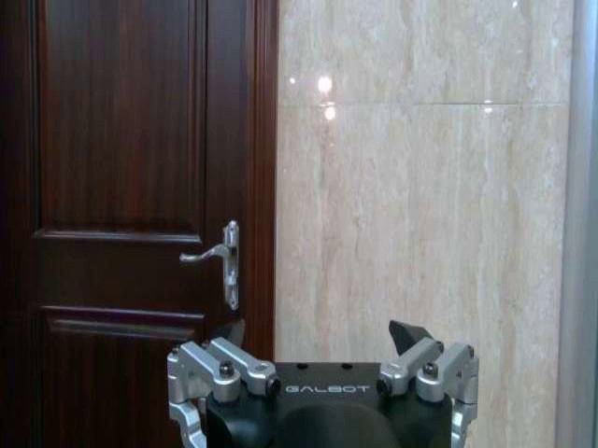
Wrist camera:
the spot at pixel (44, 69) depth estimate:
73.1 cm
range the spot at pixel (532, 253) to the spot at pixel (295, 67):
49.5 cm
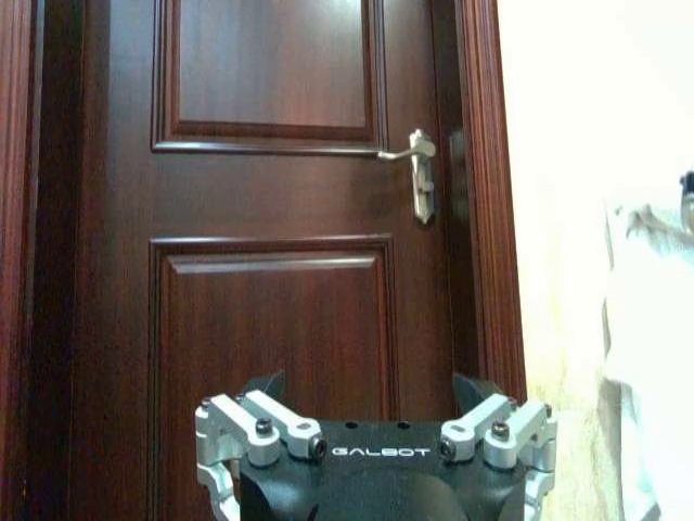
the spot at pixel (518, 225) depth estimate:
64.7 cm
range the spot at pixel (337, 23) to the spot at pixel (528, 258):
51.6 cm
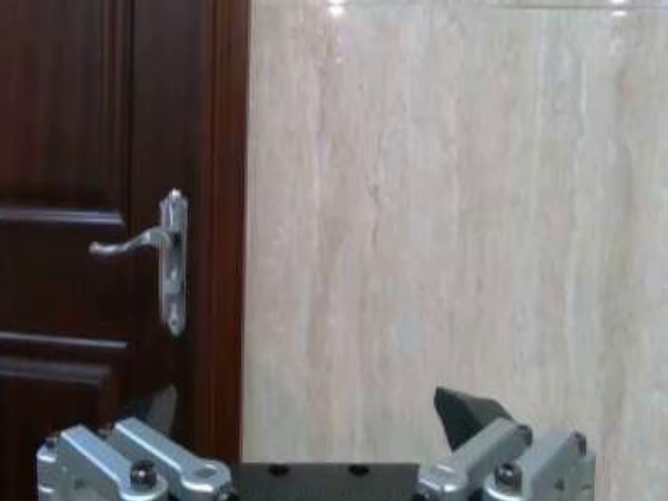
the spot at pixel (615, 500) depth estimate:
66.6 cm
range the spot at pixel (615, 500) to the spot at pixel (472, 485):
62.3 cm
